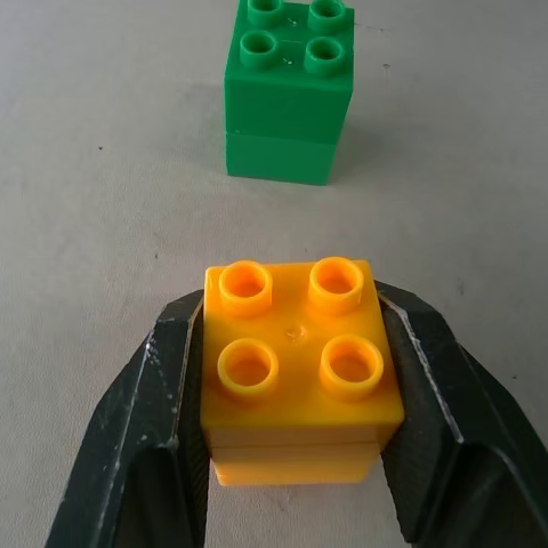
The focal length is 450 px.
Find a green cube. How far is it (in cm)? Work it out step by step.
Position in the image: (290, 91)
Edges: (223, 89), (351, 93)
Apparent span = sqrt((351 - 223)^2 + (93 - 89)^2) = 128 px
Real span: about 3.1 cm
Depth = focal length * real span / apparent span = 450 * 3.1 / 128 = 10.9 cm
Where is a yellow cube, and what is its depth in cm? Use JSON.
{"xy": [295, 365], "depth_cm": 7.7}
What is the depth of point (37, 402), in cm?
10.3
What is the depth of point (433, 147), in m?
0.135
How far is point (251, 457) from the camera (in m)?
0.083
